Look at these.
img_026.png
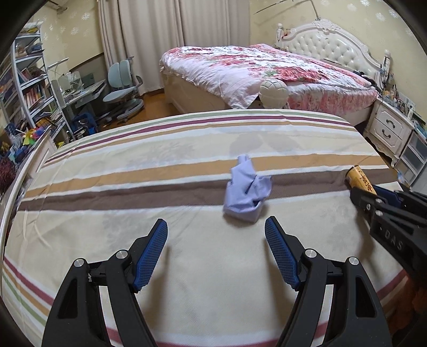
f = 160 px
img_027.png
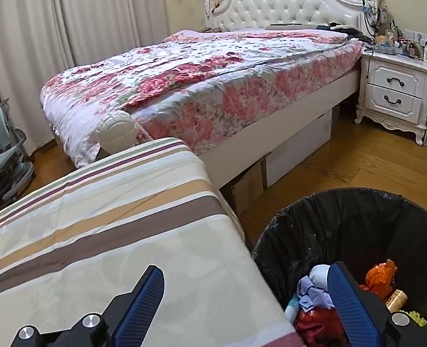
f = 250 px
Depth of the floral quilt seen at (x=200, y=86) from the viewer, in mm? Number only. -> 687
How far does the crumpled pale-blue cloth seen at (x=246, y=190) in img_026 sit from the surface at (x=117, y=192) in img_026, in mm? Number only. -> 143
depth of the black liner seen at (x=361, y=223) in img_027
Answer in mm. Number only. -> 299
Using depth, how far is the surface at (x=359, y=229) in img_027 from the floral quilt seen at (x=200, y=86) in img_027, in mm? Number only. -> 556
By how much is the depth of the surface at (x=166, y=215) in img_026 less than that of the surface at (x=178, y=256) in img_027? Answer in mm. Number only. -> 48
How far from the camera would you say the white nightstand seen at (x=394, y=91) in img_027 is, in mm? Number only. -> 1269
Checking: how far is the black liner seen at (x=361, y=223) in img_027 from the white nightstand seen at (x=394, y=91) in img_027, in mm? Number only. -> 1492
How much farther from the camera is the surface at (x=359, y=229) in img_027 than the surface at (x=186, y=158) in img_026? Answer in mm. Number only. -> 106
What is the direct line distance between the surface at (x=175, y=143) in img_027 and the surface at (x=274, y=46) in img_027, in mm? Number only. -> 898
